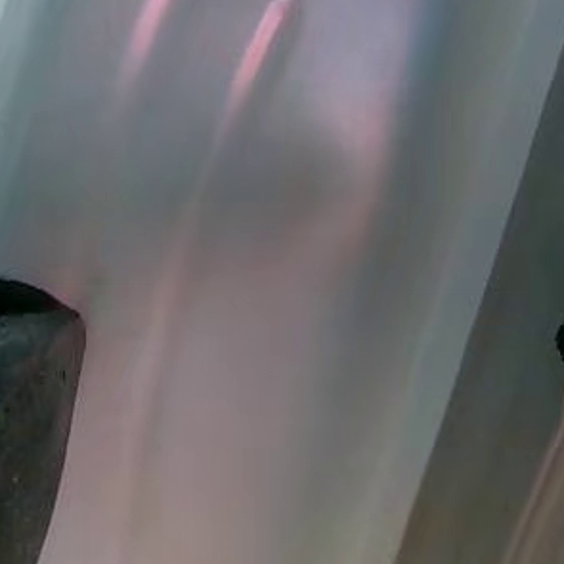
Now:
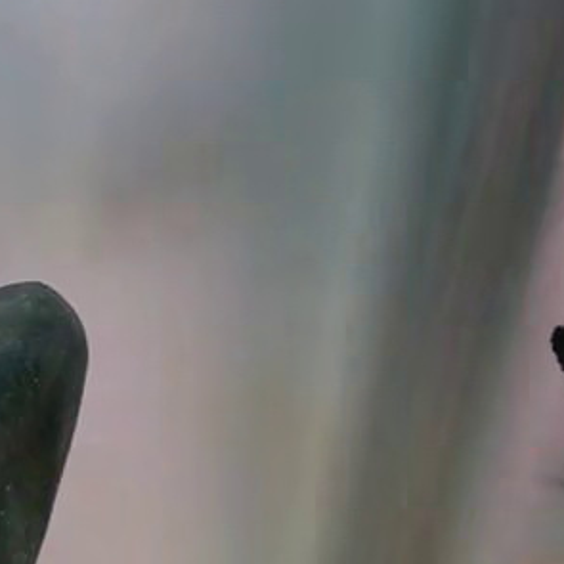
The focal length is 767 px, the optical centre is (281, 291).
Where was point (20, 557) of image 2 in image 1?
on the gripper
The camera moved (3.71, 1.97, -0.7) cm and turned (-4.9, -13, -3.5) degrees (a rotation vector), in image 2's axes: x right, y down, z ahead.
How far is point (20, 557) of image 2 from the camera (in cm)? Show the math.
Match in image 1: it moves with the camera, so can't triangulate
Depth ≈ 7.6 cm
